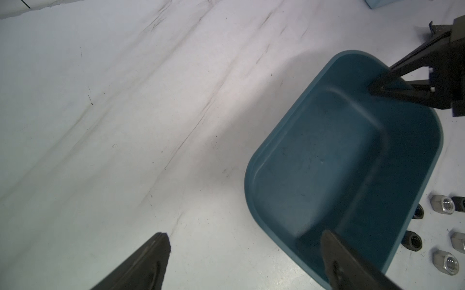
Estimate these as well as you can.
Tool tip moves 0.063 metres along its heading. Still short of the box @ [346, 163] afterwards?
a: No b: Yes
b
Figure out whether the box @ [346, 163] lies left or right of the hand.
a: left b: right
b
